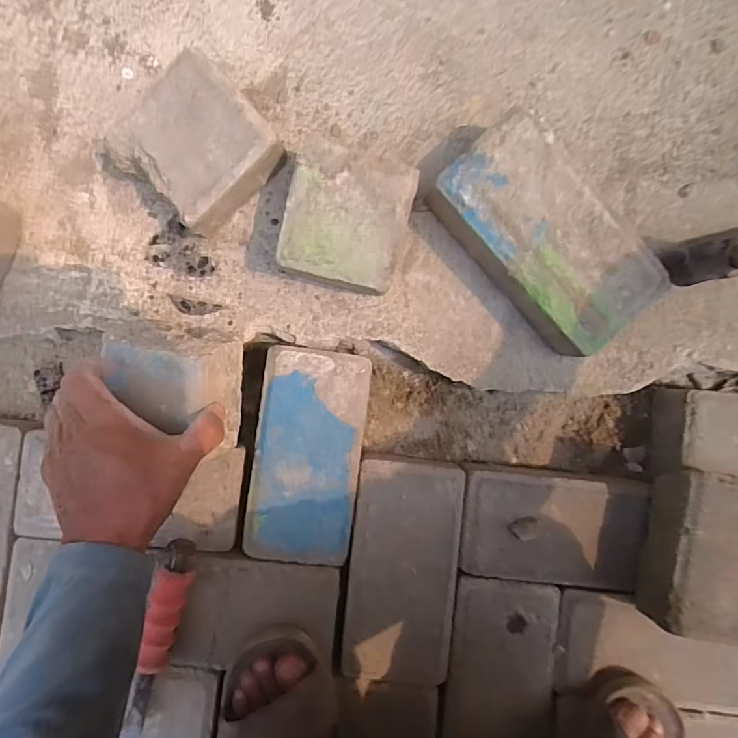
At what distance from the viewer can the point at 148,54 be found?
0.460m

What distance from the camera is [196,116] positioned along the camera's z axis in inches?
15.93

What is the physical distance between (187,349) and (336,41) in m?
0.324

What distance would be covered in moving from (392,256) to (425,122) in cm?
15.5

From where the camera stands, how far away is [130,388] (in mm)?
408

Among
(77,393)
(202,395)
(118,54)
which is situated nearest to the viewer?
(77,393)

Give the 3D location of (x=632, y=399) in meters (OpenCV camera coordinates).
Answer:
(0.293, 0.034, 0.544)

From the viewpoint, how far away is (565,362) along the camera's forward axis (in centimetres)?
49.6

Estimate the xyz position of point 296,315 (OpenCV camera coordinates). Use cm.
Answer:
(-7.2, -5.3, 48.4)

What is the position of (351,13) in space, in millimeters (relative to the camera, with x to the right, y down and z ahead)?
(-17, -335, 461)

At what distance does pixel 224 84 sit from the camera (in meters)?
0.403

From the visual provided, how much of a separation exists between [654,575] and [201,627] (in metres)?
0.434

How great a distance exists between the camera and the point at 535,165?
1.357 ft

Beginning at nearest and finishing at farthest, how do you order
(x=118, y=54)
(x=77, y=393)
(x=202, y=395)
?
(x=77, y=393) < (x=202, y=395) < (x=118, y=54)

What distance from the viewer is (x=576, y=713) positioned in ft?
1.548

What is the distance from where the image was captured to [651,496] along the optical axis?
1.584 ft

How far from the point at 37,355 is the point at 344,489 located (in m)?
0.361

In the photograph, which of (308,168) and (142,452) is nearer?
(142,452)

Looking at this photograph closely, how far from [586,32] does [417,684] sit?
2.129 feet

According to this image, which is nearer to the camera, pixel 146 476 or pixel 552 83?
pixel 146 476

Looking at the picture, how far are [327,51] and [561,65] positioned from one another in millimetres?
223

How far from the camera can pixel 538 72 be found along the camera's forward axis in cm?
46.6

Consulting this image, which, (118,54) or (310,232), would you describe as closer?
(310,232)
